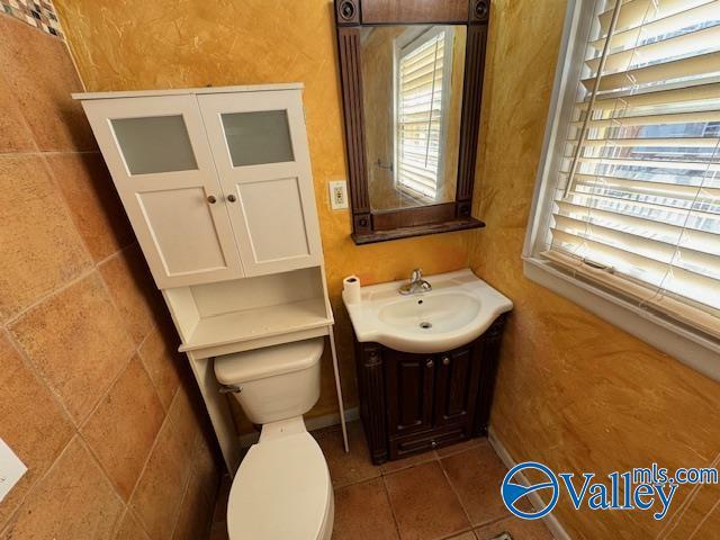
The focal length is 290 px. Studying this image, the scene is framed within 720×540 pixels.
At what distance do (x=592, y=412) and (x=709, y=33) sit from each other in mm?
997

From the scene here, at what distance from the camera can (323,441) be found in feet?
5.33

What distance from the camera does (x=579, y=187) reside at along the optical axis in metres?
0.91

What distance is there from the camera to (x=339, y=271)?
137cm

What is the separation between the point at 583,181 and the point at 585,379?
0.63 m

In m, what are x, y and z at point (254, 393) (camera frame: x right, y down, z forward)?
(-0.44, 0.52, 1.23)

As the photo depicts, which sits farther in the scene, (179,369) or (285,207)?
(179,369)

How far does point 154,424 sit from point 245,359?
354 millimetres

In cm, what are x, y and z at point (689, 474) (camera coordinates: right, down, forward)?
(80, 50, 72)

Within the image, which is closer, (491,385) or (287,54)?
(287,54)

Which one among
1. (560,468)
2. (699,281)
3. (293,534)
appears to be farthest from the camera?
(560,468)

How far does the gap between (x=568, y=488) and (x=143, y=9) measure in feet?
7.12

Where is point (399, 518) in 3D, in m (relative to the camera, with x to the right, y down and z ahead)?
(0.17, 1.08, 1.27)

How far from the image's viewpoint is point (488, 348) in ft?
4.24

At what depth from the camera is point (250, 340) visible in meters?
1.17

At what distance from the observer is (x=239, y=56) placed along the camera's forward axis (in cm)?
100

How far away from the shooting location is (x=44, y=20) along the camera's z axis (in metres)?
0.83

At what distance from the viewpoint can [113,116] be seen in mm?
813

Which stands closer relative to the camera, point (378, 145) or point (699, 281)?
point (699, 281)

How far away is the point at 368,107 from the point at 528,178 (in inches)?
25.6

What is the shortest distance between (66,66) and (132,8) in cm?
27

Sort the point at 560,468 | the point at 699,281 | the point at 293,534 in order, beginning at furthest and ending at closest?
1. the point at 560,468
2. the point at 293,534
3. the point at 699,281

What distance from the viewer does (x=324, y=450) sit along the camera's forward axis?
1576 mm
